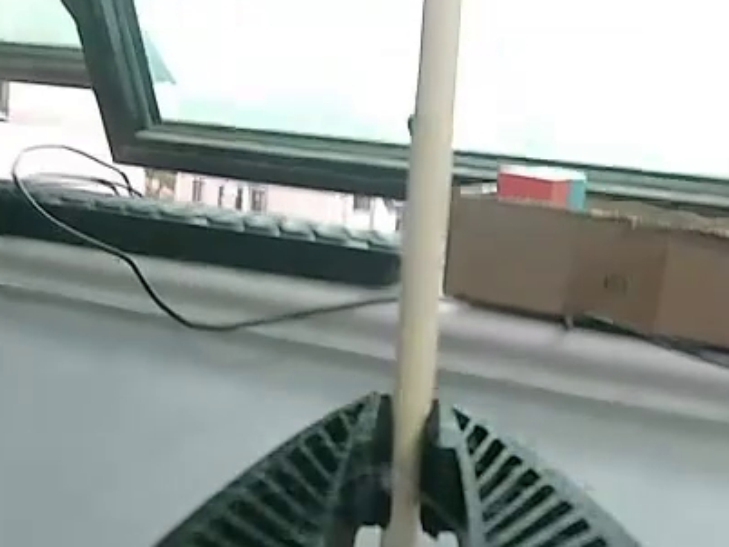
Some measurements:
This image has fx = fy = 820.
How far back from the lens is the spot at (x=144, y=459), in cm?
51.1
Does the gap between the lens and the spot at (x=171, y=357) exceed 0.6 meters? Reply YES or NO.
NO
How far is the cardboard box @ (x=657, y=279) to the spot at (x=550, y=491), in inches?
10.6
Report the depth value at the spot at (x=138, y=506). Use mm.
515
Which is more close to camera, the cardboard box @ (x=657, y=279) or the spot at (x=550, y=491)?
spot at (x=550, y=491)
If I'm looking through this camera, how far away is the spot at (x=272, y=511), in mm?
101
